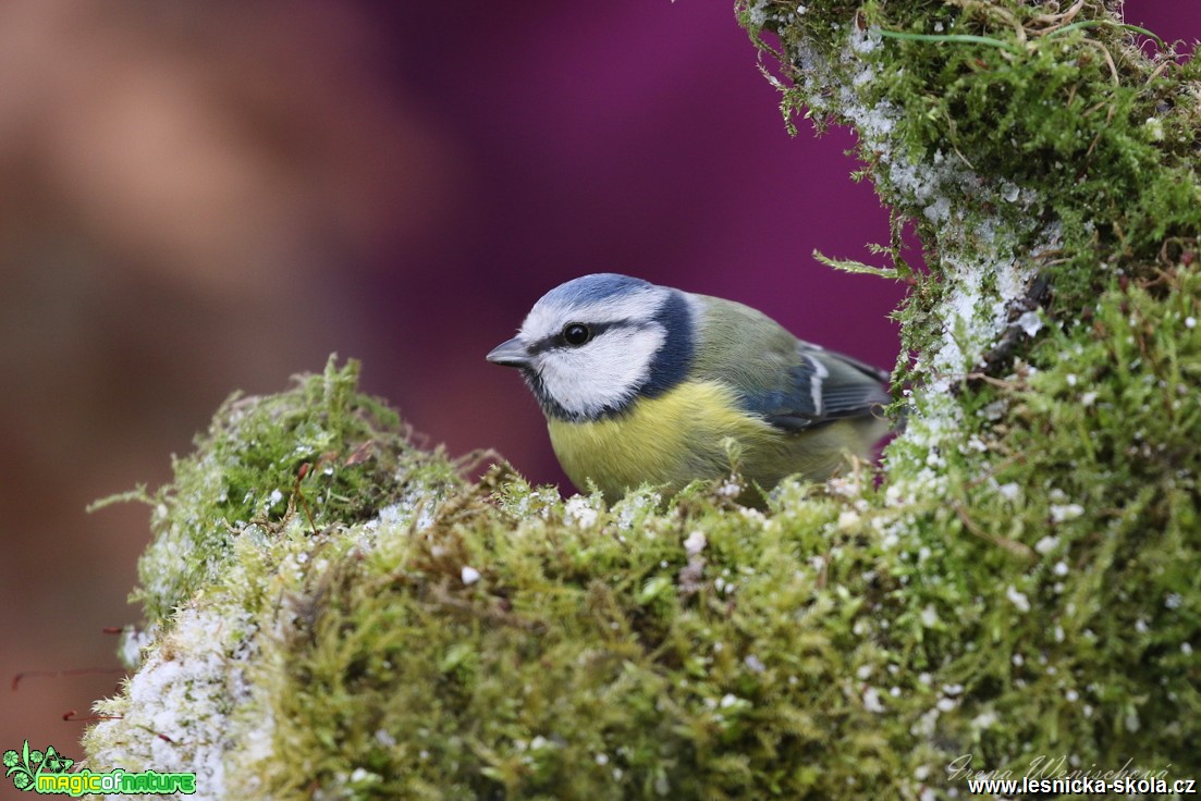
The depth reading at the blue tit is 22.6 cm.
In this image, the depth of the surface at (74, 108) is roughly 30.0 cm.
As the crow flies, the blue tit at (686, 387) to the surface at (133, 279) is 16.1 cm.
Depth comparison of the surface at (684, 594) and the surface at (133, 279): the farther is the surface at (133, 279).
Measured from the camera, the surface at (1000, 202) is 17.6 cm away.
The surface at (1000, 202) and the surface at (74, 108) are 23.0 cm apart.
